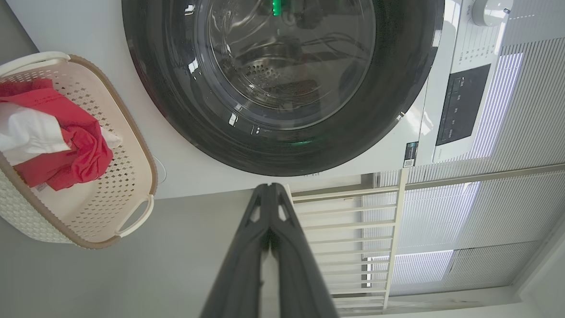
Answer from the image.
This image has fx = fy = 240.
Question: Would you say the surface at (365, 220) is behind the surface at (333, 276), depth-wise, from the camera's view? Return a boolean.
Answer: False

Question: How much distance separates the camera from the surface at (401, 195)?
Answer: 1.75 m.

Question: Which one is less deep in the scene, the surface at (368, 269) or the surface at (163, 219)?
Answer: The surface at (163, 219).

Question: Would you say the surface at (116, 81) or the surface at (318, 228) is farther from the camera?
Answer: The surface at (318, 228).

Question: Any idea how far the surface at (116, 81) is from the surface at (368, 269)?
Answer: 2.58 m.

